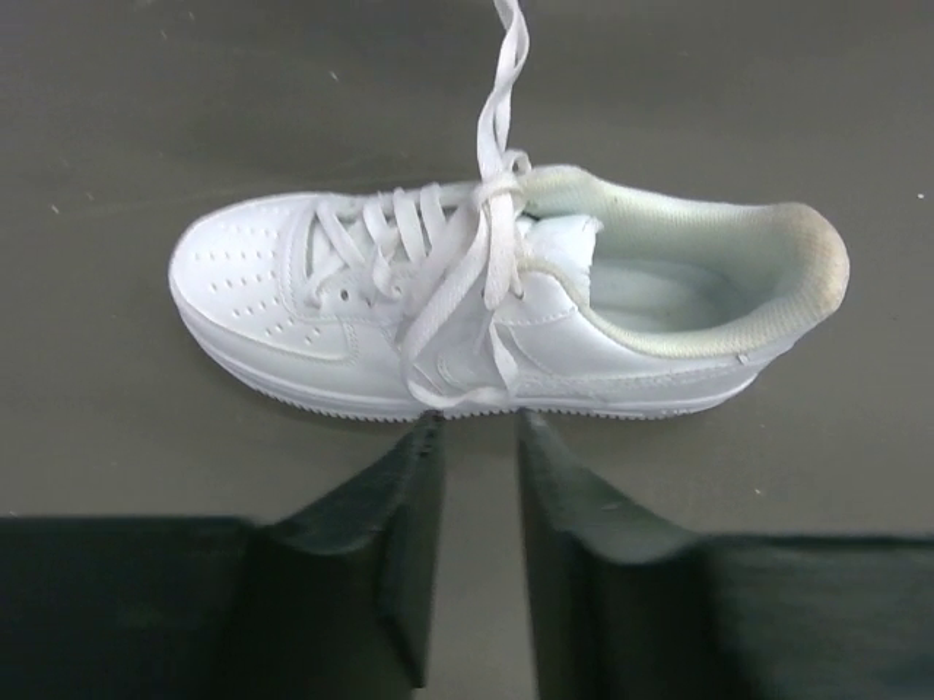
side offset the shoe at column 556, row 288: Right: 2.6 cm
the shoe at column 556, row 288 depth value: 19.0 cm
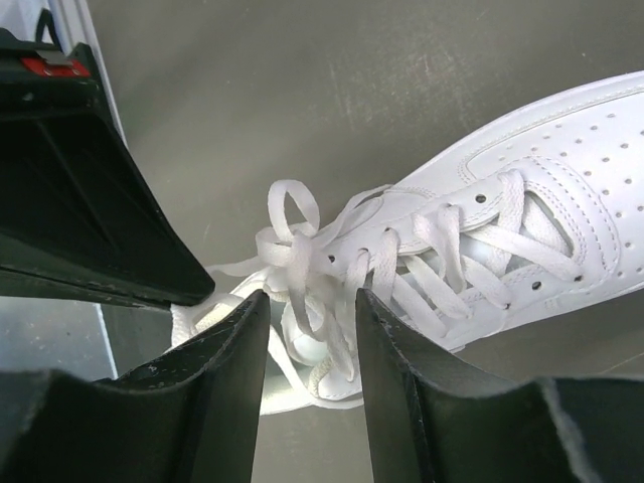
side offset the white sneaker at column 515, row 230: Right: 7.7 cm
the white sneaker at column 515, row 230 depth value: 14.8 cm
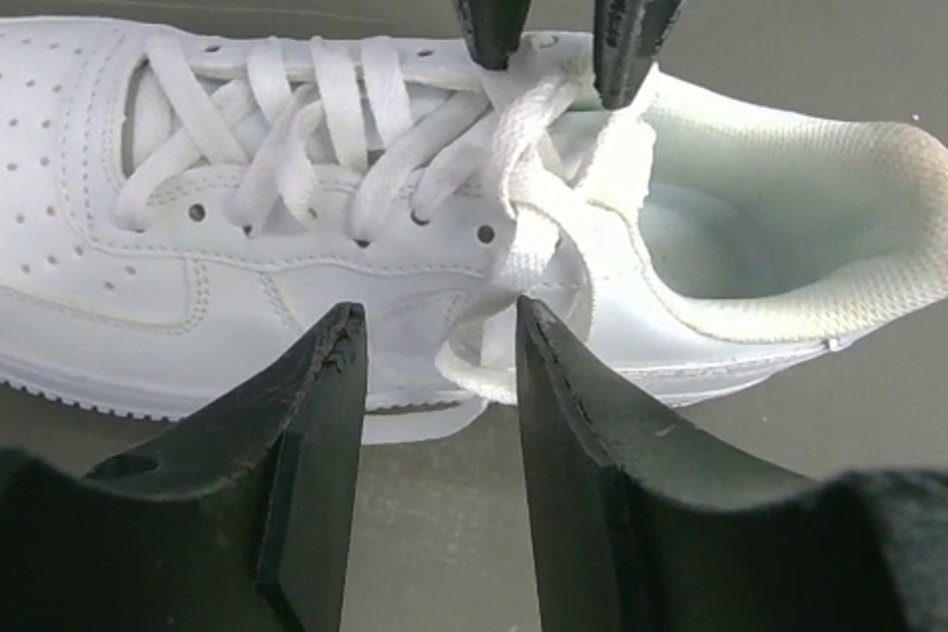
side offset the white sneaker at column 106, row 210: Left: 7.5 cm
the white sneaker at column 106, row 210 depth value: 17.4 cm
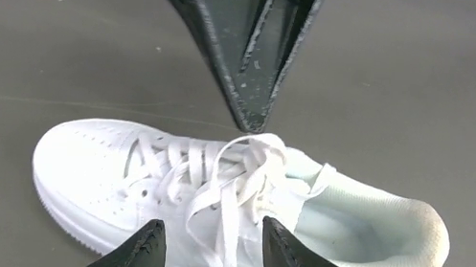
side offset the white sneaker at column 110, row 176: Left: 6.9 cm
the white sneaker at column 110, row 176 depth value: 25.4 cm
